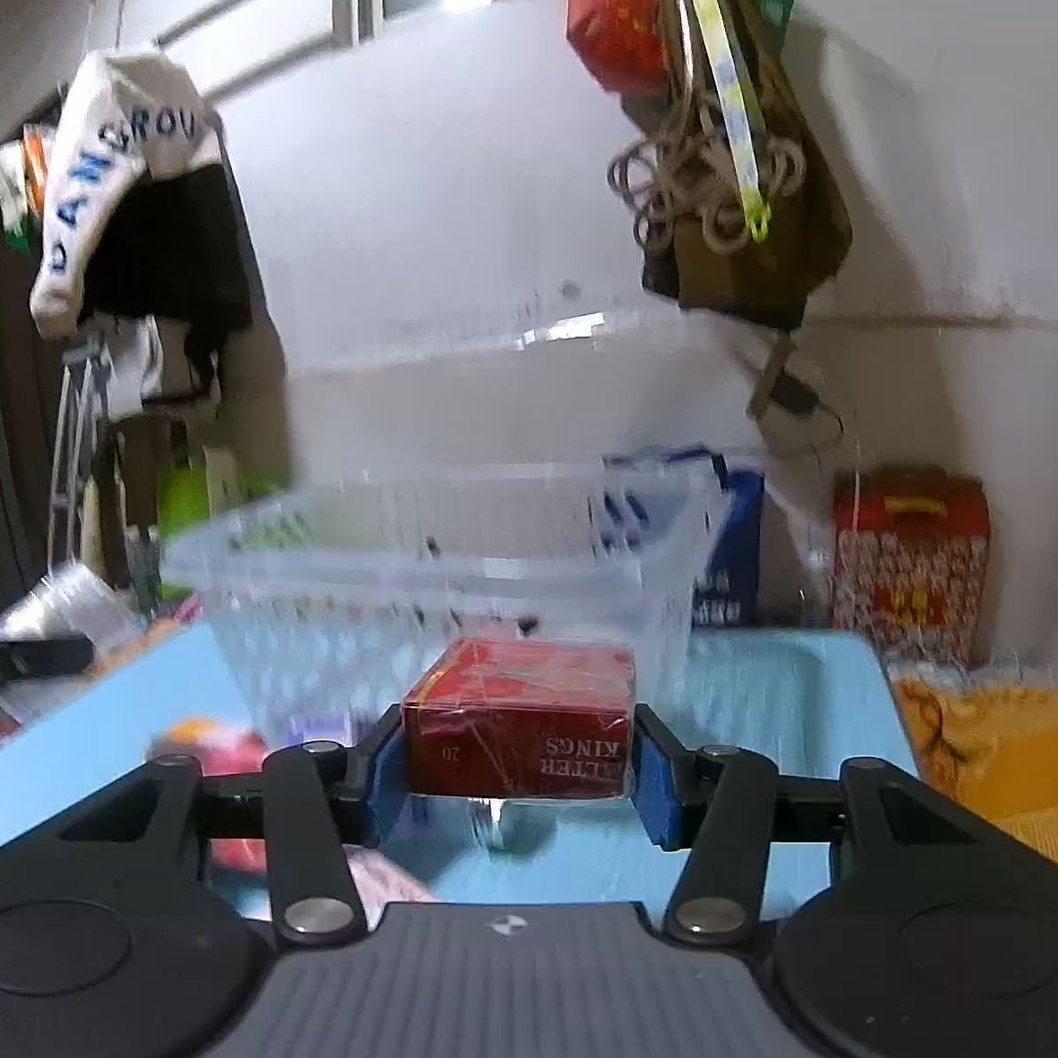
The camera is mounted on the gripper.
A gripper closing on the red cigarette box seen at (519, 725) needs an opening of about 0.042 m.
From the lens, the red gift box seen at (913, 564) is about 0.898 m away.
